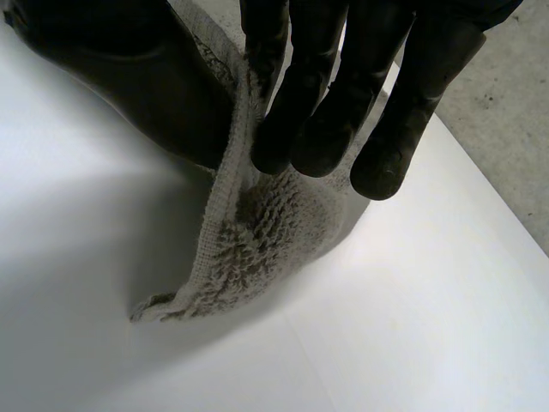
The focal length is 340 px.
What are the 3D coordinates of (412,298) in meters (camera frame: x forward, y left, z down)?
(0.238, -0.099, 0.067)

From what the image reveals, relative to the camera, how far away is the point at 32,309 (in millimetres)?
110

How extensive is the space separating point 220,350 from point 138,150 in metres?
0.10

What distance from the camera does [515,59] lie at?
515 millimetres

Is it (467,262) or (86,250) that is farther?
(467,262)

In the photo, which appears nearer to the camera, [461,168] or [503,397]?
[503,397]

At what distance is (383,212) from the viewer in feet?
0.92

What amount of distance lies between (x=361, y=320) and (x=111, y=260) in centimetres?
14.0

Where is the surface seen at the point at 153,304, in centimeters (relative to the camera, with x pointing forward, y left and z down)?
(12.9, 4.5, 3.9)

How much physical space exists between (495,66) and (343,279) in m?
0.53

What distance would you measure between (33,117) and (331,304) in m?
0.17

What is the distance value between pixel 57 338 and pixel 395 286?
19.9 cm

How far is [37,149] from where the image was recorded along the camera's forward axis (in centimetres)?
13.6

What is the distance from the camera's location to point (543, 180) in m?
0.52

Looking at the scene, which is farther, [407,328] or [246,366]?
[407,328]

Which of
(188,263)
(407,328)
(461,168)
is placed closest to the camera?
(188,263)

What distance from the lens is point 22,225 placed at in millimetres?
121

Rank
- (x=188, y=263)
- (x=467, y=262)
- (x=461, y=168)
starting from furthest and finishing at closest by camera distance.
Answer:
1. (x=461, y=168)
2. (x=467, y=262)
3. (x=188, y=263)

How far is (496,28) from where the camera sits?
1.725 feet

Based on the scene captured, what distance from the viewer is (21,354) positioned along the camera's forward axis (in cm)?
10.3

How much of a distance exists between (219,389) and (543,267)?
0.56 m

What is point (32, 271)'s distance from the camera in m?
0.12

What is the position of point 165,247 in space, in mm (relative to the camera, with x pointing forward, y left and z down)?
(145, 46, 19)
